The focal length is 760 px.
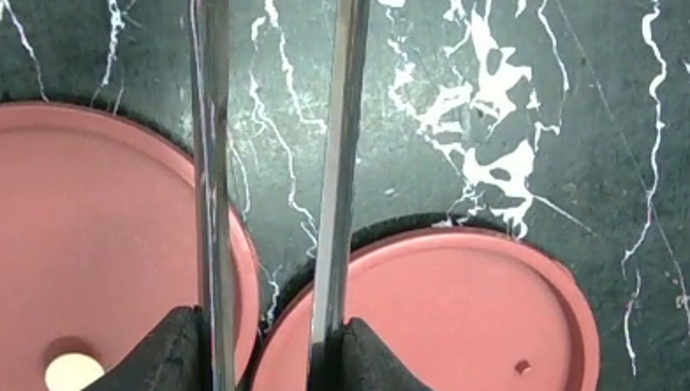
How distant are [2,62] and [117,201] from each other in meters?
0.057

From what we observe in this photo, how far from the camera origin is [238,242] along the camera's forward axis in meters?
0.264

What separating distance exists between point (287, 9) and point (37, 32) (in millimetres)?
79

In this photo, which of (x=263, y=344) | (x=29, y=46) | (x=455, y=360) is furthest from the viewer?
(x=455, y=360)

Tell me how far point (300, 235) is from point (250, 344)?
4.4 centimetres

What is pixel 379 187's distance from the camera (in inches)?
11.03

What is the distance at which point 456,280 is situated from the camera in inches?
11.73

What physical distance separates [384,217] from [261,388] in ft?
0.267

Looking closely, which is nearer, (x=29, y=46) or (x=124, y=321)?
(x=29, y=46)

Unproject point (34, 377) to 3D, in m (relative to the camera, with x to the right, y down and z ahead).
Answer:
(-0.114, 0.067, 0.267)

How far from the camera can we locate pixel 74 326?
265 millimetres

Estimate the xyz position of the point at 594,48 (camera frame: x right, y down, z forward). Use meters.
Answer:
(0.088, -0.052, 0.282)

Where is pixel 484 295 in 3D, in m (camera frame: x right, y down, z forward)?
(0.054, 0.039, 0.304)

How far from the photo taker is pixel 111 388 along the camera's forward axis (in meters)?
0.099

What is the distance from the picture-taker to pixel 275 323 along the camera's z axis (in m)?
0.284

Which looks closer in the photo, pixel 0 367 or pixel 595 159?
pixel 0 367

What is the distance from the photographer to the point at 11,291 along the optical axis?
25.5 centimetres

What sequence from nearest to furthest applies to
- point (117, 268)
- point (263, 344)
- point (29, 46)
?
1. point (29, 46)
2. point (117, 268)
3. point (263, 344)

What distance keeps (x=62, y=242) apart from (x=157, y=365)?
0.161 meters

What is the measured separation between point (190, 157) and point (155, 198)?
2.0cm

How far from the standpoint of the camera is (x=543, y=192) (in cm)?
29.9

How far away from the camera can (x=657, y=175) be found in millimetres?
310
